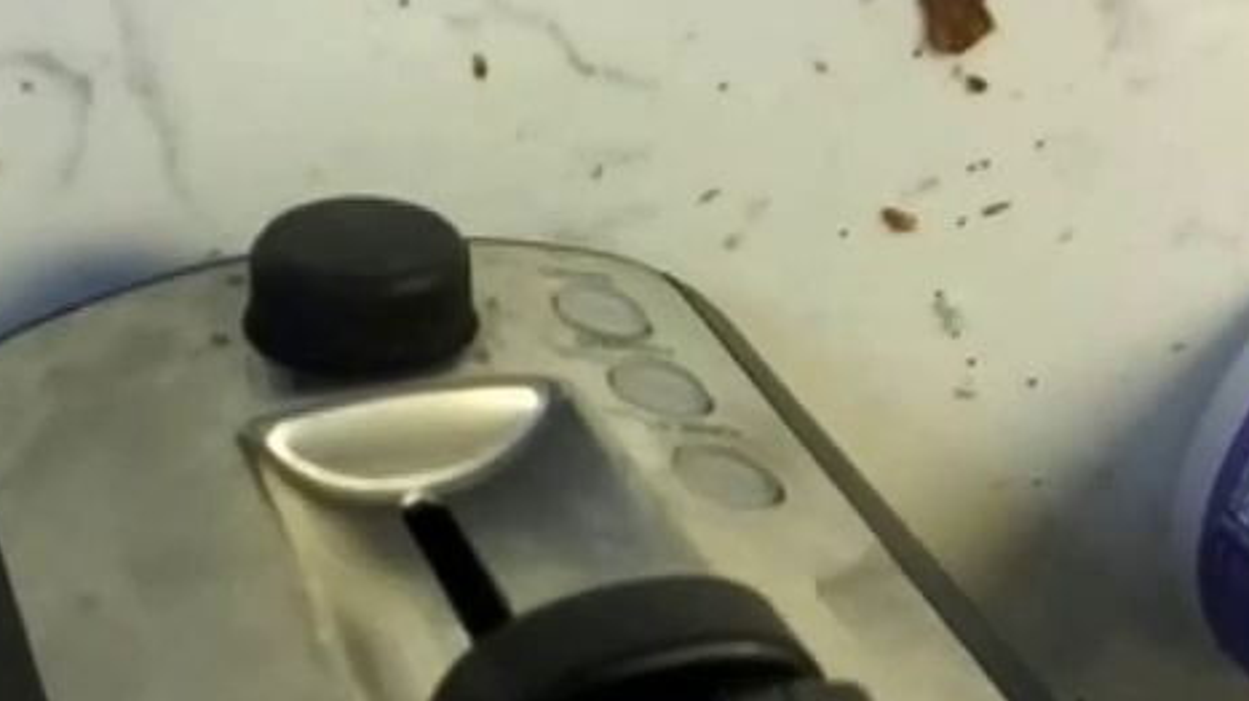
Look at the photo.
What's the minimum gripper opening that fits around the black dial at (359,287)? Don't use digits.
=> Three centimetres.
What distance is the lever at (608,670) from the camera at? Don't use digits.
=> Seventeen centimetres.
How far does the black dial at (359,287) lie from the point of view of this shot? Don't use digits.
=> Twenty-three centimetres.
